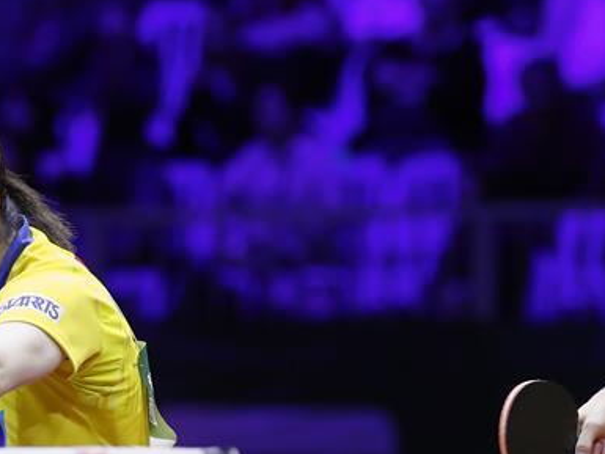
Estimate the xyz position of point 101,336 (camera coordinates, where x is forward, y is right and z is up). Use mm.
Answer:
(7438, -389, -213)

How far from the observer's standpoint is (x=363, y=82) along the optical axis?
23.3 metres

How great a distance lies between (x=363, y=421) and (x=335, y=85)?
3.53 m

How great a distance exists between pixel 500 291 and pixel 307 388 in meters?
1.18

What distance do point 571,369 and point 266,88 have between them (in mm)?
4263

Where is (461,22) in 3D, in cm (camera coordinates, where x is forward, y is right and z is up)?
(2319, 96, 123)

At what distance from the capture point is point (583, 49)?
2289 centimetres

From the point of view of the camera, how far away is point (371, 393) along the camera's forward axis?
20.6 metres

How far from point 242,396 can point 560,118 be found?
109 inches

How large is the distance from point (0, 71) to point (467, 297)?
5.03m

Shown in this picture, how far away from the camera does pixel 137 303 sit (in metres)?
21.4

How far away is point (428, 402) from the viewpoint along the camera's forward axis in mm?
20394

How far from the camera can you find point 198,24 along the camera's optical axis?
24.1m

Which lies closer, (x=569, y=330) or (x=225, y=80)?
(x=569, y=330)

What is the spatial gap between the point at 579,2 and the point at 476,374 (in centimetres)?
361

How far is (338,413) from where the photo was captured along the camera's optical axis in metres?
20.5

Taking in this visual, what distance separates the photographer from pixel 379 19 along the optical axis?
77.2 feet

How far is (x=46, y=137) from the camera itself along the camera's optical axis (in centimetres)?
2391

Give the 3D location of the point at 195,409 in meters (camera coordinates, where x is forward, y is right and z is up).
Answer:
(20.88, -0.58, -0.99)

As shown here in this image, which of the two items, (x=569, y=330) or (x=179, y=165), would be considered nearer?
(x=569, y=330)
